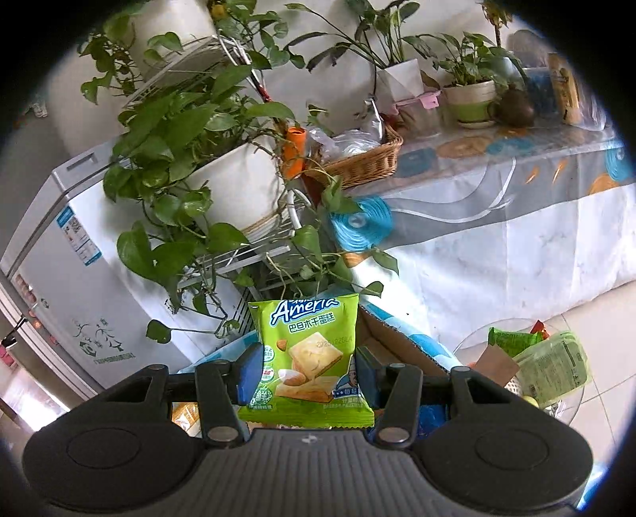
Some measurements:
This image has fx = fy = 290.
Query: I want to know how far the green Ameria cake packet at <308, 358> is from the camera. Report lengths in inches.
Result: 5.4
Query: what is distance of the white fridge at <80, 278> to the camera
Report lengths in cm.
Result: 45.4
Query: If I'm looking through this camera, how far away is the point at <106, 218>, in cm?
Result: 43.2
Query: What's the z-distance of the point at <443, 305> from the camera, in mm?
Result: 554
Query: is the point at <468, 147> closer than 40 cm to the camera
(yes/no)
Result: no
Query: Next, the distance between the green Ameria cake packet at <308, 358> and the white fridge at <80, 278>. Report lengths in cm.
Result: 55.1
